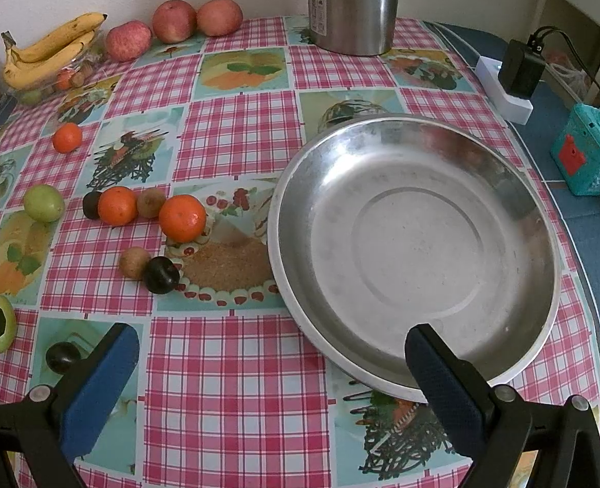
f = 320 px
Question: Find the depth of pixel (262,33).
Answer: Its depth is about 39.9 cm.

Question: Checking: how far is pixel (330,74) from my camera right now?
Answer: It's about 33.2 cm away.

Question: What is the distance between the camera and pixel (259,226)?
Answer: Maybe 23.8 cm.

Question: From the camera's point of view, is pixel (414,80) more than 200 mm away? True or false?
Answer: true

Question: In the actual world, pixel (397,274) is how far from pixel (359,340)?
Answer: It's about 5.5 cm.

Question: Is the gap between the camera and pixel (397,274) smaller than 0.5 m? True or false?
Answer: true

